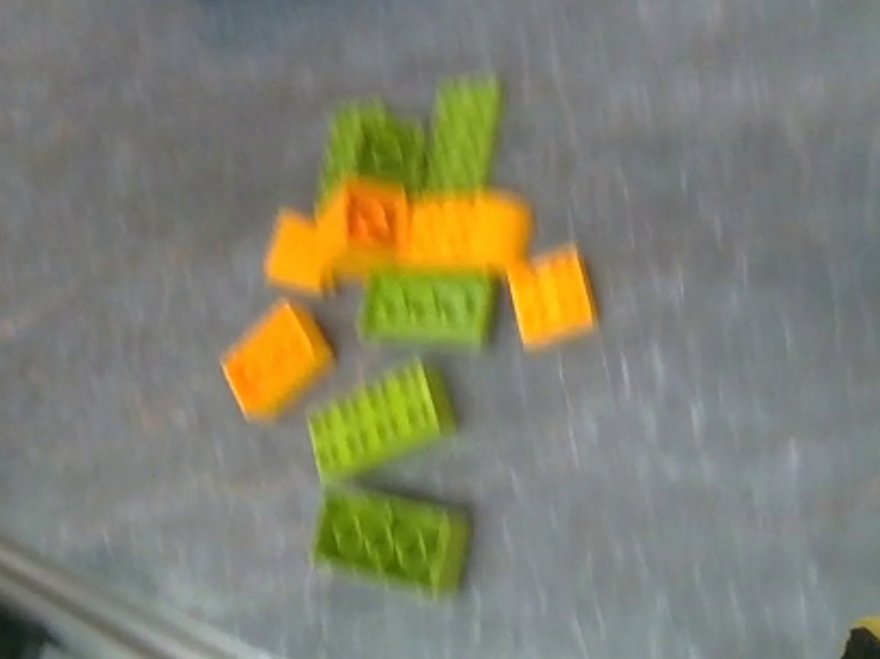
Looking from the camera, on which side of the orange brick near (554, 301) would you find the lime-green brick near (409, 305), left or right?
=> left
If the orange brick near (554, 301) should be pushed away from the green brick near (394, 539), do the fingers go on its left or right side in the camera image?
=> left
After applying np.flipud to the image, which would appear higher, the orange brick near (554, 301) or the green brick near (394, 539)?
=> the green brick
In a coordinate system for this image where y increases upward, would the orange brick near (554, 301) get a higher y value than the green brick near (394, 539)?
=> yes
